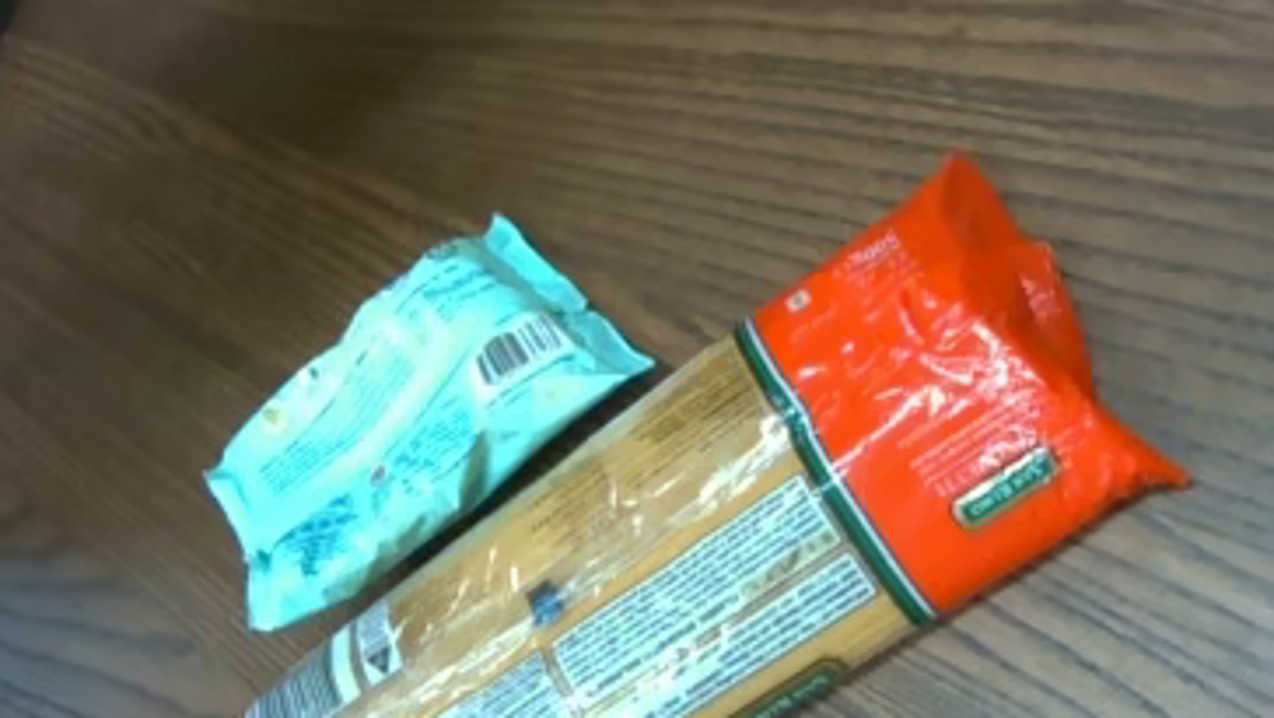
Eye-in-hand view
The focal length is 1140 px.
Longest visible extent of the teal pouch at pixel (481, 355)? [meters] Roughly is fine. About 0.12 meters, I think.
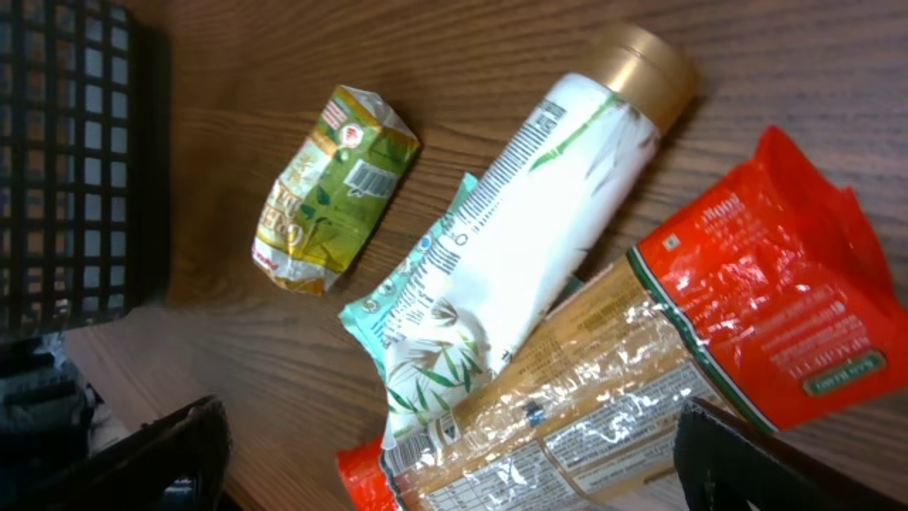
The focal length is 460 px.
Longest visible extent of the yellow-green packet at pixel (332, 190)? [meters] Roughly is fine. About 0.13 meters, I think.
